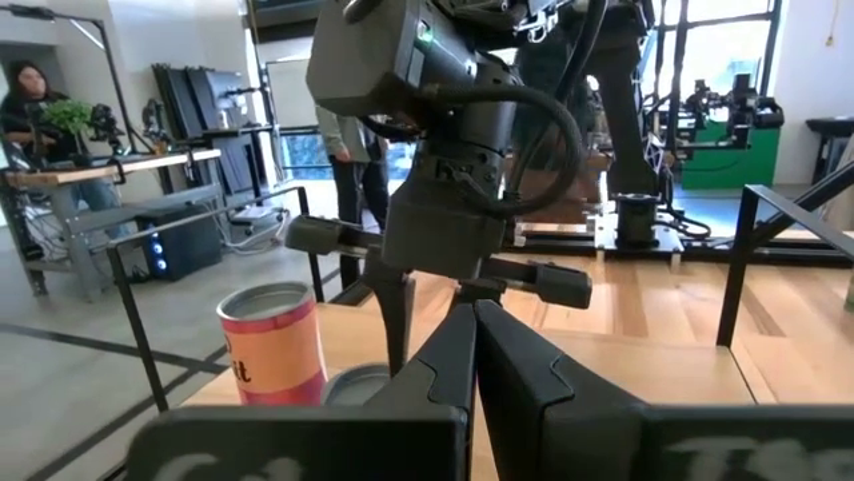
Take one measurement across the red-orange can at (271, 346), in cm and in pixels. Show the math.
True span ≈ 6.0 cm
Opposite edges: (228, 353), (319, 339)
Span in the image = √((319 - 228)² + (353 - 339)²) = 92 px
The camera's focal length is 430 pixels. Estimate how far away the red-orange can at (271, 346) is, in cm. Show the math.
Depth = focal length × true span / span in the image = 430 × 6.0 / 92 = 28.0 cm
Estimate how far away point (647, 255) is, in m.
0.67
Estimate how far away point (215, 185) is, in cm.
335.5
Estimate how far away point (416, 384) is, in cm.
6.4
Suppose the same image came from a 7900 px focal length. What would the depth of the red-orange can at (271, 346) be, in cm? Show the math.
Depth = focal length × true span / span in the image = 7900 × 6.0 / 92 = 515.2 cm
